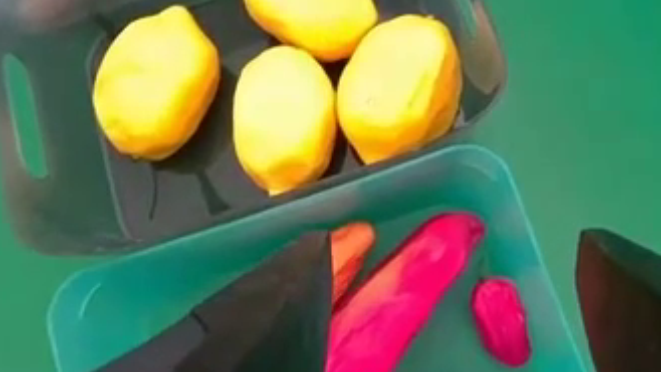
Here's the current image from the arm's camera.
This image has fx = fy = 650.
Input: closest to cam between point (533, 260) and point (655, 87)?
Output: point (533, 260)
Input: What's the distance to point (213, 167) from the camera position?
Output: approximately 13.6 inches
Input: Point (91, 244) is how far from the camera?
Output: approximately 11.5 inches
